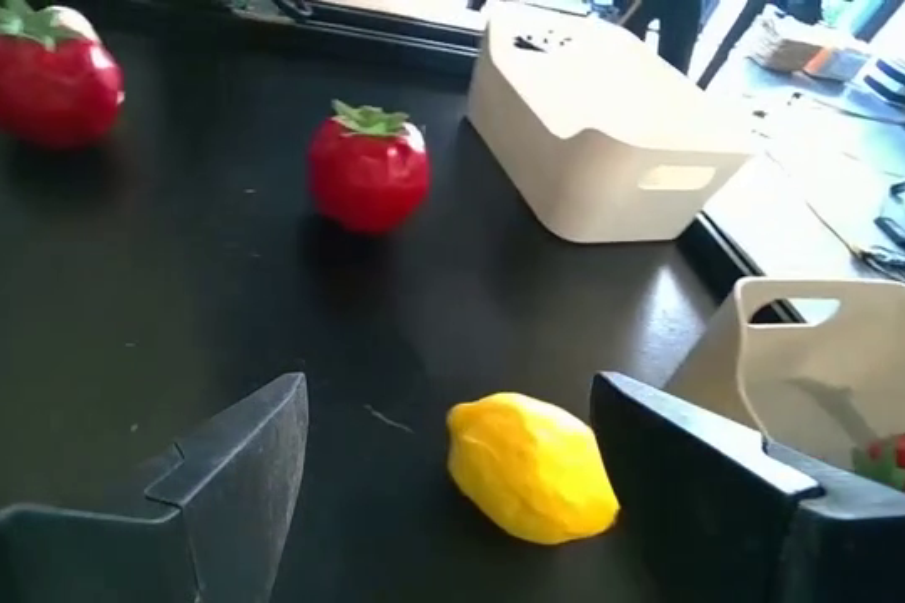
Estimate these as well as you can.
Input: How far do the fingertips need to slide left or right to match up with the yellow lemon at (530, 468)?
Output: 3.2 centimetres right.
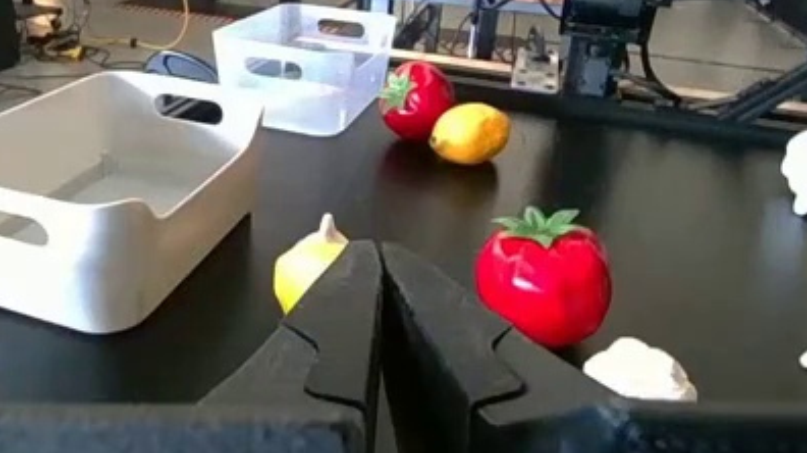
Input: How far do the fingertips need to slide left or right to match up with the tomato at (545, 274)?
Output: 9.8 centimetres right.
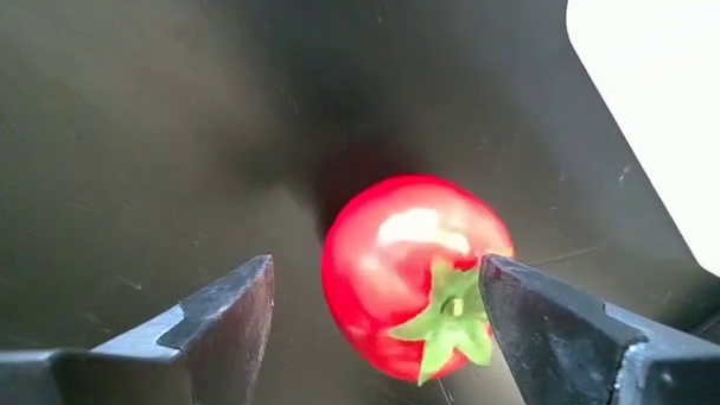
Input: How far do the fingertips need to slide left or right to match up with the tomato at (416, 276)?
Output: 1.1 centimetres right.
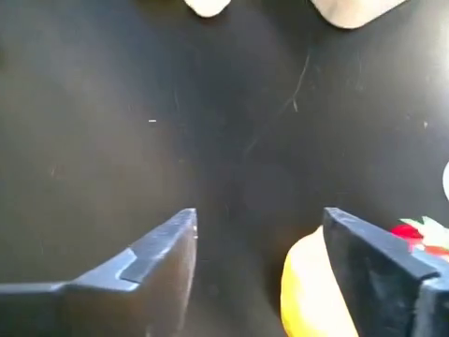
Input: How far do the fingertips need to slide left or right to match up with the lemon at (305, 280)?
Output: 2.9 centimetres right.
